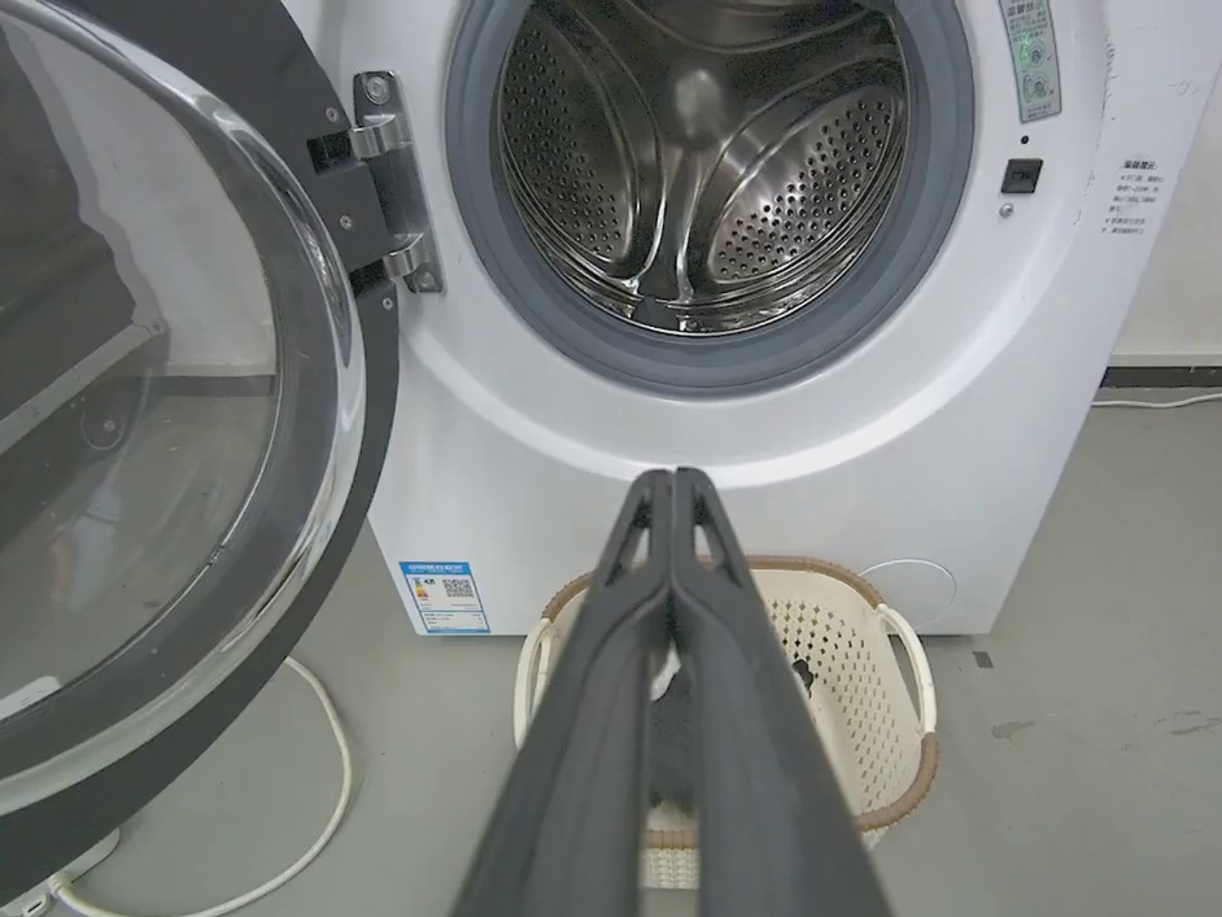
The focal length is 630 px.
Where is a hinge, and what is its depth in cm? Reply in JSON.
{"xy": [379, 138], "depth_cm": 38.2}
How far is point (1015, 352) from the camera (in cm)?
45.6
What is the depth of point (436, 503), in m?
0.55
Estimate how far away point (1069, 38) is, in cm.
35.3
